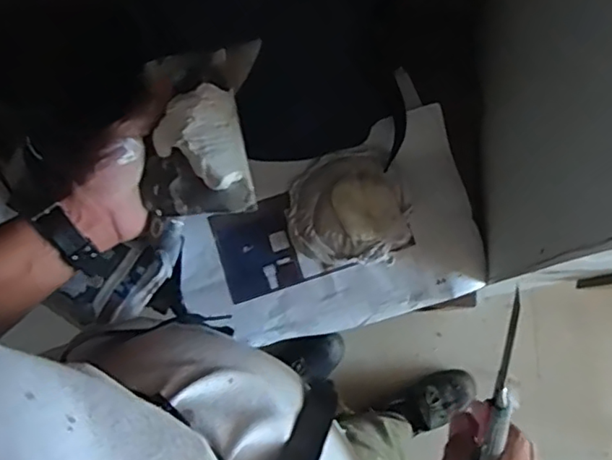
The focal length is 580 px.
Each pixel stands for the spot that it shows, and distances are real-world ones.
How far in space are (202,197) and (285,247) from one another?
0.459 metres

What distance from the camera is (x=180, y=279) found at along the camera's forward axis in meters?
0.941

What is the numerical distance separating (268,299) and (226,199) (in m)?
0.466

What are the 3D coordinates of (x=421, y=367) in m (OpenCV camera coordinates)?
(0.274, 0.324, 1.356)

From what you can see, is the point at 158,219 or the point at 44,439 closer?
the point at 44,439

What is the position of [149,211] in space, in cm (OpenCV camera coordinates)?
(-13.3, -1.6, 50.4)

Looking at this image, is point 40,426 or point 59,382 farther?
point 59,382

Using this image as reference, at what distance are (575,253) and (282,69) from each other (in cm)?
52.1

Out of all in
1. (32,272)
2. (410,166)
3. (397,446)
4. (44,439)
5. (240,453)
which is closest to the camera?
(44,439)

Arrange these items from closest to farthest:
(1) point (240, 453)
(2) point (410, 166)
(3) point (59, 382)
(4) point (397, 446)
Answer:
(3) point (59, 382) < (1) point (240, 453) < (4) point (397, 446) < (2) point (410, 166)

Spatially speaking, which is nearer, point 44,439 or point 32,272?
point 44,439

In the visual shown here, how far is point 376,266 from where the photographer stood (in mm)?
919

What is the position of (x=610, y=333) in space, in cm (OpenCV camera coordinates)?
(73.7, 24.9, 135.2)

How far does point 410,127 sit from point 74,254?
1.952 feet

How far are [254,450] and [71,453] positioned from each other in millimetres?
116

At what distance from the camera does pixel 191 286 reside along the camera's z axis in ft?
3.084

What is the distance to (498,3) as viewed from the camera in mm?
804

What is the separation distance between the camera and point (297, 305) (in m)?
0.932

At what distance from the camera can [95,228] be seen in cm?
47.7

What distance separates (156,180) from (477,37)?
1.892 ft

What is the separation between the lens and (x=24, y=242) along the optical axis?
459 millimetres

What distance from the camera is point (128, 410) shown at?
0.292 metres

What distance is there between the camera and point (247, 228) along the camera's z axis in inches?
37.69
